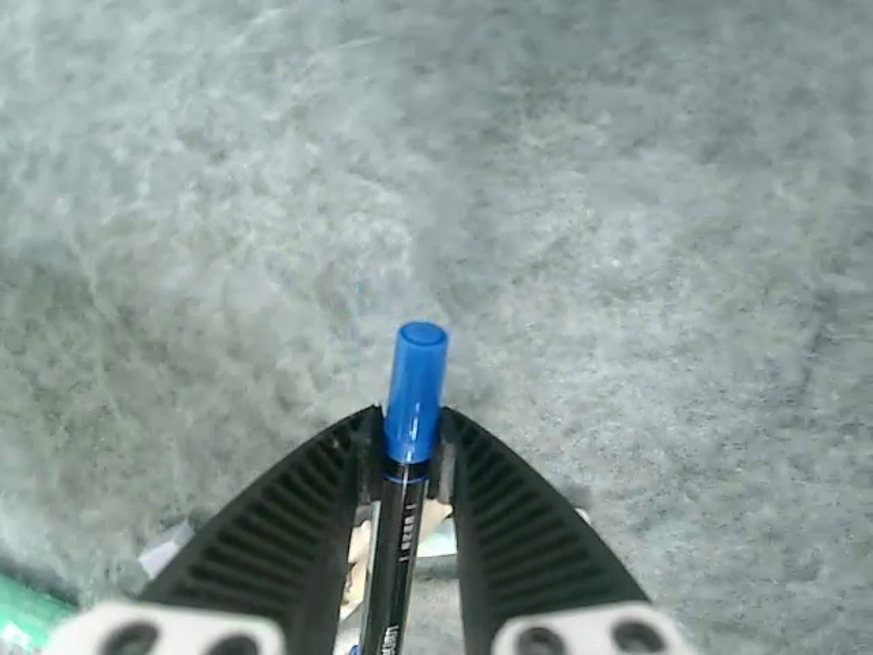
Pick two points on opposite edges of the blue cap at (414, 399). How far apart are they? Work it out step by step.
Actual size ~ 2.9 cm
Edge pixels: (405, 465), (425, 323)
Apparent size = sqrt((425 - 405)**2 + (465 - 323)**2) = 143 px
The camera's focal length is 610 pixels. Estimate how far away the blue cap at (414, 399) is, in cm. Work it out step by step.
Distance from the camera = focal length * actual size / apparent size = 610 * 2.9 / 143 = 12.4 cm
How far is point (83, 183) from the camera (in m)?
0.197
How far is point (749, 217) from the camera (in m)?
0.181
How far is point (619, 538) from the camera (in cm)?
21.8
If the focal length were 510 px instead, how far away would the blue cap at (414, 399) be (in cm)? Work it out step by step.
Distance from the camera = focal length * actual size / apparent size = 510 * 2.9 / 143 = 10.3 cm
